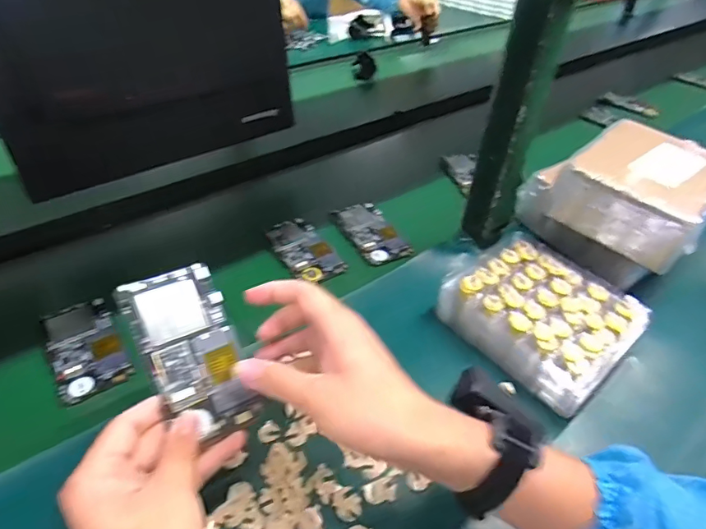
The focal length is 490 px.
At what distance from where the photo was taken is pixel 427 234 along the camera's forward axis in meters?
0.915

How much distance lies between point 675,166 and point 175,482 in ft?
1.853

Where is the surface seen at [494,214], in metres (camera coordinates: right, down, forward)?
(0.172, -0.060, 0.596)

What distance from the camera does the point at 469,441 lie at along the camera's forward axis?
1.010 feet

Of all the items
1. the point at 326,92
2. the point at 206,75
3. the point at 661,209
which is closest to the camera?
the point at 661,209

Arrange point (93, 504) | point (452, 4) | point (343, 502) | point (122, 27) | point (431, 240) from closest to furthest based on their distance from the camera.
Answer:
point (93, 504) → point (343, 502) → point (122, 27) → point (431, 240) → point (452, 4)

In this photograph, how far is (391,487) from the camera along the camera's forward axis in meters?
0.408

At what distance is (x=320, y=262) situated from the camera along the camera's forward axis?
2.013 ft

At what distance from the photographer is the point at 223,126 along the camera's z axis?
0.692 meters

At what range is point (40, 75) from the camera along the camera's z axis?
0.517 m

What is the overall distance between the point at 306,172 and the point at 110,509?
80.1 centimetres

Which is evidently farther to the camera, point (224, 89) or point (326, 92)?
point (326, 92)

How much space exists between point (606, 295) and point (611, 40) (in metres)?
1.606

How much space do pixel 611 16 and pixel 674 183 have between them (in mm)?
1501

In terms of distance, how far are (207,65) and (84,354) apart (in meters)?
0.386

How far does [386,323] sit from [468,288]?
9.3 cm

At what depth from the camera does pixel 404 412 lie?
0.311m

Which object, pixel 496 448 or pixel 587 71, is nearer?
pixel 496 448

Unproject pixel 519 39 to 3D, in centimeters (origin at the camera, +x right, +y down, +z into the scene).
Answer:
(16.4, -22.0, 48.1)

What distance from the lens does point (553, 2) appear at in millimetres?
438

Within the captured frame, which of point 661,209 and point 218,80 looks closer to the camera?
point 661,209

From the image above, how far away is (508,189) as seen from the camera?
577mm

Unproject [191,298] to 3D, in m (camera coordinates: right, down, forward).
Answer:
(-0.122, 0.026, 0.376)
